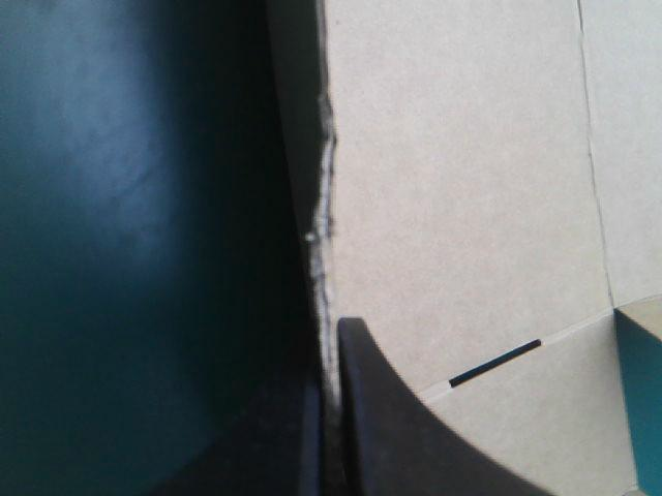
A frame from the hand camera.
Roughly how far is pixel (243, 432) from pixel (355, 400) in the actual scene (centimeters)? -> 1.9
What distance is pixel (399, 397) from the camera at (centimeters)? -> 8.3
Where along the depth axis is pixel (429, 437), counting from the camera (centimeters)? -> 7.1
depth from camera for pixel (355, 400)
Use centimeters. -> 8.2
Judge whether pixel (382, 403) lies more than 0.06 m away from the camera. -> Yes.
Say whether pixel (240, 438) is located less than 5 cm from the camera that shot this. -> No.
